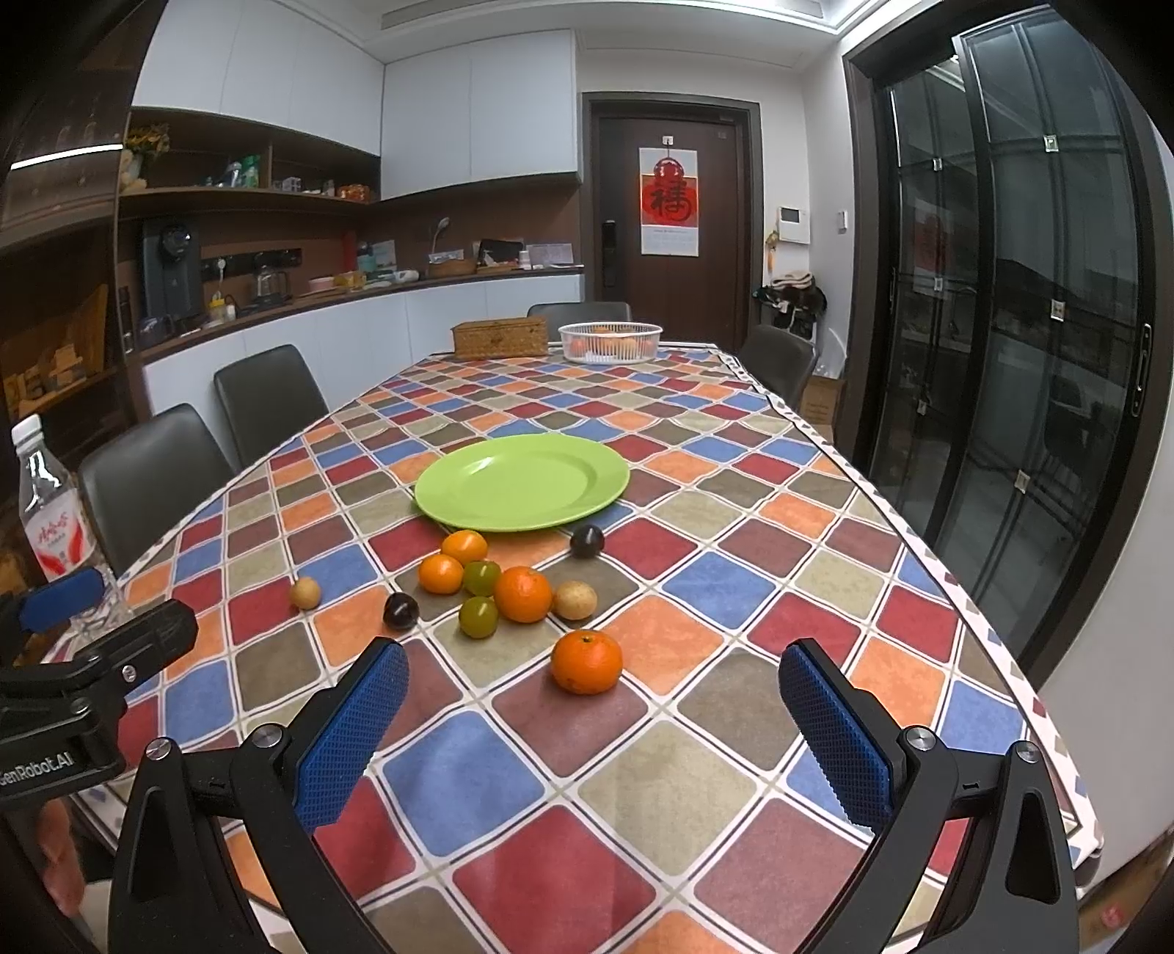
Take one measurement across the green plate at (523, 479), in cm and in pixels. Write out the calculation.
Actual size ≈ 21.8 cm
Opposite edges: (414, 492), (628, 473)
Size in the image = √((628 - 414)² + (492 - 473)²) = 215 px
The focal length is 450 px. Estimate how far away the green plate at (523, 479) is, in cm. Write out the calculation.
Distance = focal length × actual size / size in the image = 450 × 21.8 / 215 = 45.6 cm
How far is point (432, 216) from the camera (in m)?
2.01
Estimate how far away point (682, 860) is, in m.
0.15
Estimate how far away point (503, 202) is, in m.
1.99
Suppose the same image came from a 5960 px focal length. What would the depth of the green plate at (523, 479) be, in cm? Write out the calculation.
Distance = focal length × actual size / size in the image = 5960 × 21.8 / 215 = 604.3 cm
